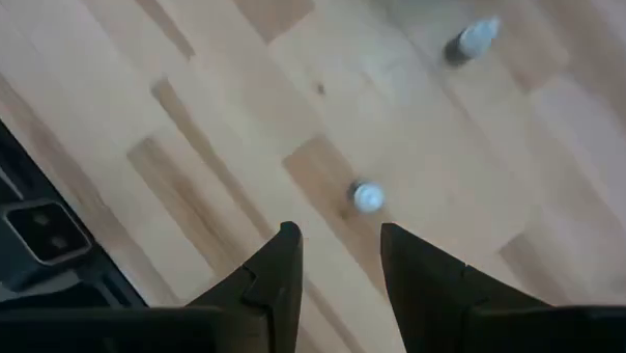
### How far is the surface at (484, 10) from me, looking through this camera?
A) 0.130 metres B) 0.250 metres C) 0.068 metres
B

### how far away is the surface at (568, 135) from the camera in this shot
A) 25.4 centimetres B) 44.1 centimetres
A

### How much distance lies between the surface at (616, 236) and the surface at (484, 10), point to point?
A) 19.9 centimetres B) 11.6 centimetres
A

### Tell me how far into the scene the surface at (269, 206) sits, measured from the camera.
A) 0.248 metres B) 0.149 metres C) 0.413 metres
A

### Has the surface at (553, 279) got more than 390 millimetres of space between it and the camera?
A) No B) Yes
A

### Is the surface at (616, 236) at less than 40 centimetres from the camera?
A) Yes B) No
A

